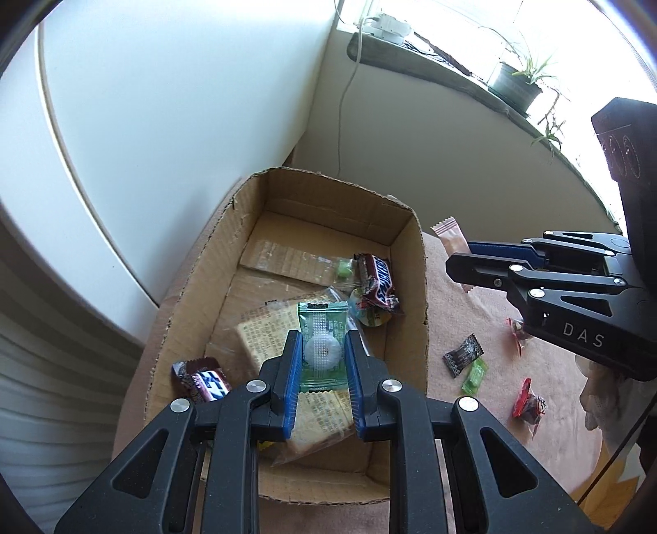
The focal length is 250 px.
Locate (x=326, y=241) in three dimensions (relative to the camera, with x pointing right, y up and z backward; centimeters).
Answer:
(0.3, 3.3, -26.7)

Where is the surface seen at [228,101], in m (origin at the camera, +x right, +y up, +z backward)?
(-0.094, 0.170, -0.195)

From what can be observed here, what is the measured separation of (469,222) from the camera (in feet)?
2.394

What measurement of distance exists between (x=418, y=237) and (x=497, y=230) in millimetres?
726

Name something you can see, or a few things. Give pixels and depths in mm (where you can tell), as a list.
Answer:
- wrapped cracker pack (263, 337): 170 mm
- open cardboard box (415, 263): 218 mm
- pink cloth (493, 329): 264 mm
- white ring candy (322, 335)
- small chocolate bar (203, 380): 141 mm

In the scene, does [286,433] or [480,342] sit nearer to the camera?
[286,433]

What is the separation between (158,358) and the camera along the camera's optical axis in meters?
0.120

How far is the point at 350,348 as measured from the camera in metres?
0.105

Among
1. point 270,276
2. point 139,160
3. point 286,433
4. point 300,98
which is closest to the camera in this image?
point 286,433

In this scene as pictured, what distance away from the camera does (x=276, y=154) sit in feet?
1.479

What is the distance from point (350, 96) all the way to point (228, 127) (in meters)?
0.435

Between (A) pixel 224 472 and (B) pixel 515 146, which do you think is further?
(B) pixel 515 146

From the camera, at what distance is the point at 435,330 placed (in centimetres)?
24.5

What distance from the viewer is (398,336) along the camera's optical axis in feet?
0.680

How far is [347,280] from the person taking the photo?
241 millimetres

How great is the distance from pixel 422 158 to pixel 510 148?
0.883 feet

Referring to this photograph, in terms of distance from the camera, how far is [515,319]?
0.922 feet
